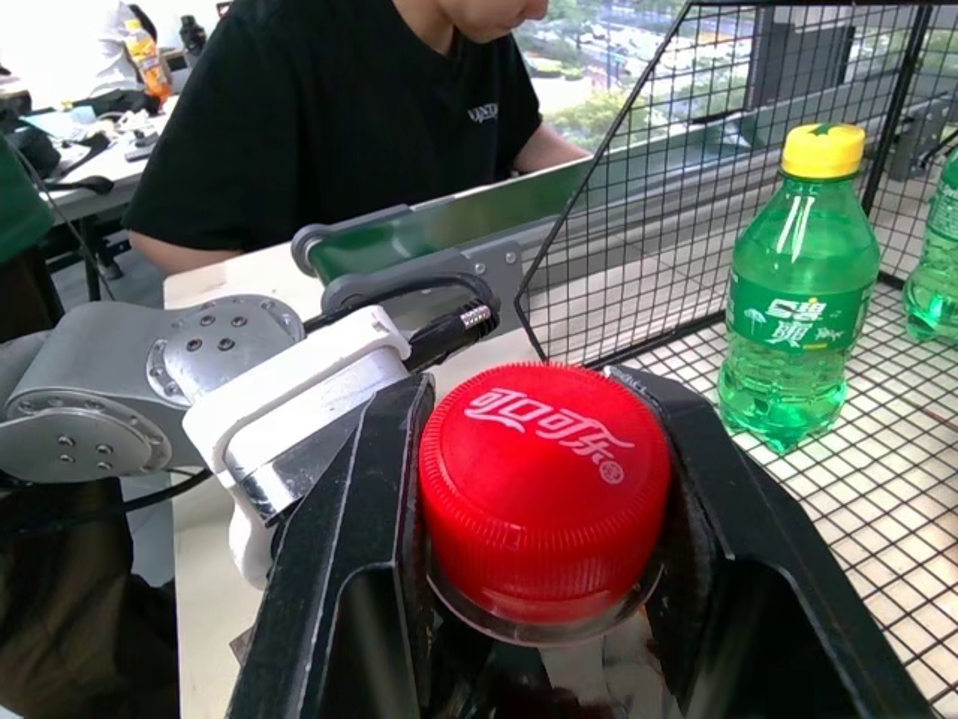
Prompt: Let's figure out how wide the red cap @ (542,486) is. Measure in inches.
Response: Roughly 1.1in.

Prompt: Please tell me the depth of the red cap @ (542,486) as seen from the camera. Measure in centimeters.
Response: Roughly 6.6cm.

